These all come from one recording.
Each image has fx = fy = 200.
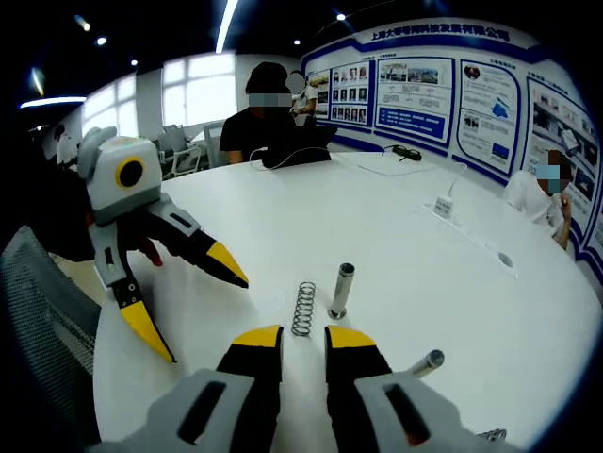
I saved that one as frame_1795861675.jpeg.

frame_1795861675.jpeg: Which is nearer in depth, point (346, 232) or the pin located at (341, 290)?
The pin located at (341, 290) is in front.
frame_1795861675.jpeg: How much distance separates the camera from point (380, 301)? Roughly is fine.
Approximately 0.18 meters.
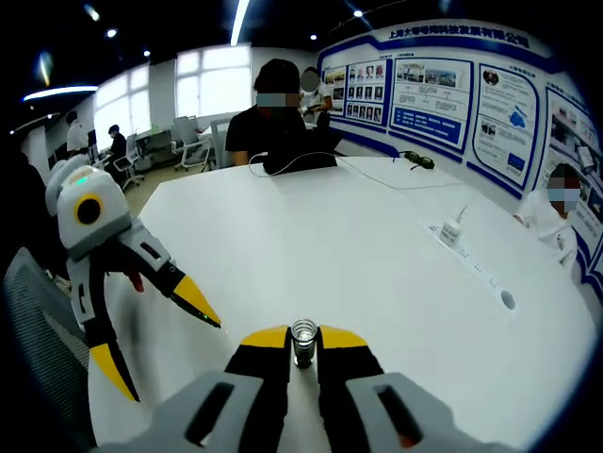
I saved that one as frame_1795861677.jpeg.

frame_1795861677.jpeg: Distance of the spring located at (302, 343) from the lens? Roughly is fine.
Looks like 0.11 meters.
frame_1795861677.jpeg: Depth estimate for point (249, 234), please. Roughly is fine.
Roughly 0.30 meters.
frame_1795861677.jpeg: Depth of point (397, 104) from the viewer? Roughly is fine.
About 2.00 meters from the camera.
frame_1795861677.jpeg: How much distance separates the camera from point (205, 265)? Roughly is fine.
Roughly 0.24 meters.
